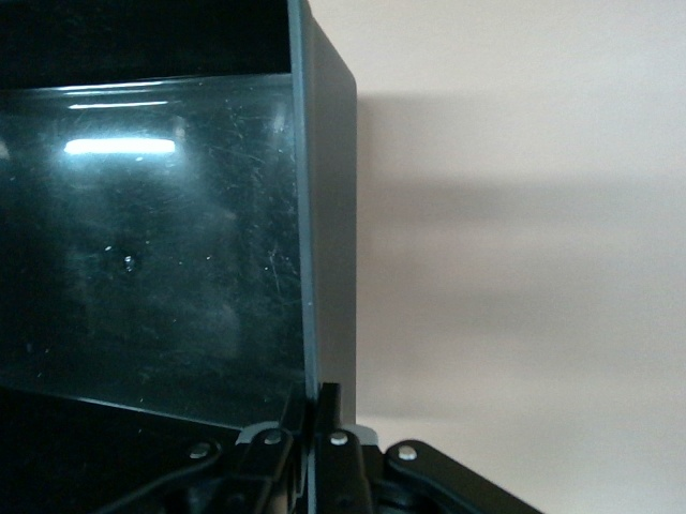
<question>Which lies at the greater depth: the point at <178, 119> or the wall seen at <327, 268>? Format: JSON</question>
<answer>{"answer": "point at <178, 119>"}</answer>
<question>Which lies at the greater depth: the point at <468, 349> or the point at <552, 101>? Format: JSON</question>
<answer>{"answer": "point at <468, 349>"}</answer>
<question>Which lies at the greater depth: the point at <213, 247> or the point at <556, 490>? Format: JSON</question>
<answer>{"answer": "point at <556, 490>"}</answer>
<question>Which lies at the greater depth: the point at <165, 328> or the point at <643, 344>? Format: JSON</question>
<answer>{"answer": "point at <643, 344>"}</answer>
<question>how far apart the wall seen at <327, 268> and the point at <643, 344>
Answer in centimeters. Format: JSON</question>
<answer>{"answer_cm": 30.7}</answer>
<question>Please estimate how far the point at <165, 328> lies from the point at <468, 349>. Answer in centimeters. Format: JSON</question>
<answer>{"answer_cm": 22.6}</answer>
